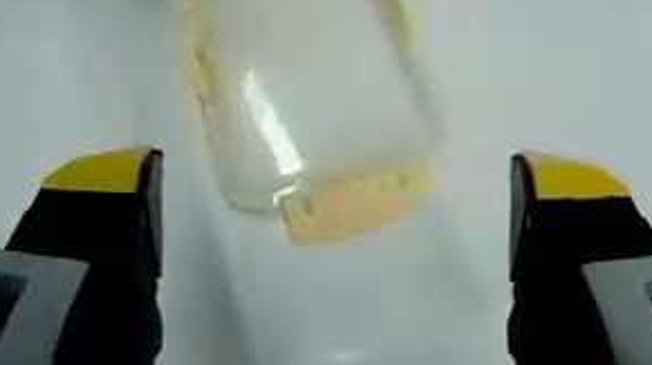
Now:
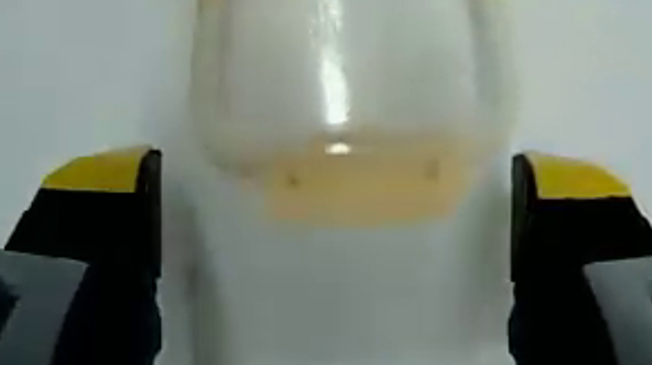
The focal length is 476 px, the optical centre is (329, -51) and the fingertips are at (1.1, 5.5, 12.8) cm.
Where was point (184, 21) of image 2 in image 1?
[189, 117]
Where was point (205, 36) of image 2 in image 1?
[213, 124]
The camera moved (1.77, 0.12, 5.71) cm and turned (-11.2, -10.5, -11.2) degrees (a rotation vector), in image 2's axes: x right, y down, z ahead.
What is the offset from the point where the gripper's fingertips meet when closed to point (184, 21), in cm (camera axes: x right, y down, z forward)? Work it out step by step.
Match in image 1: (189, 117)
Lens distortion: too large to triangulate
Depth by eye ≈ 16.8 cm
Right of the camera ≈ -5.3 cm
Down from the camera ≈ 2.7 cm
Offset = (right, down, depth) − fingertips = (-5.3, 2.7, 16.8) − (1.1, 5.5, 12.8) = (-6.4, -2.8, 4.0) cm
Between the fingers? no
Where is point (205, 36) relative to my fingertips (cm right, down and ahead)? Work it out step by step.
Match in image 1: (213, 124)
Lens distortion: too large to triangulate
Depth by eye ≈ 16.5 cm
Right of the camera ≈ -4.5 cm
Down from the camera ≈ 3.2 cm
Offset = (right, down, depth) − fingertips = (-4.5, 3.2, 16.5) − (1.1, 5.5, 12.8) = (-5.6, -2.3, 3.7) cm
Between the fingers? no
